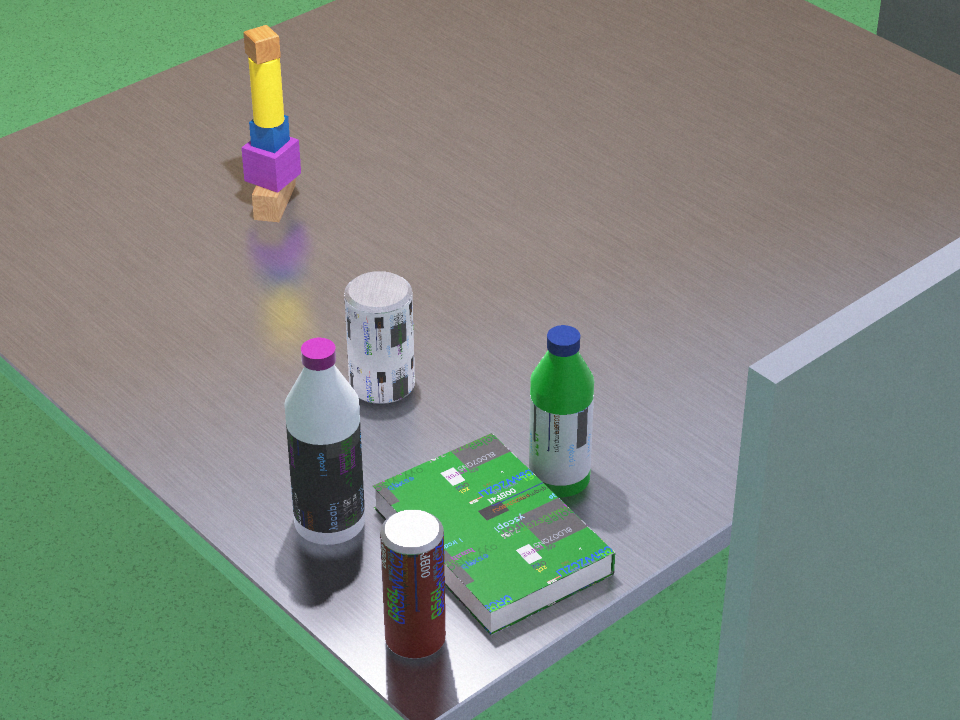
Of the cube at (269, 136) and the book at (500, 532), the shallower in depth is the book.
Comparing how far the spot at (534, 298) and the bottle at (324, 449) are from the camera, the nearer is the bottle at (324, 449).
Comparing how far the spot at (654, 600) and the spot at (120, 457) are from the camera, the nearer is the spot at (120, 457).
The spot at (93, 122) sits 241 cm from the camera.
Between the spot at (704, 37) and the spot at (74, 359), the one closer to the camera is the spot at (74, 359).
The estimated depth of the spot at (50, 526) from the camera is 274 cm.
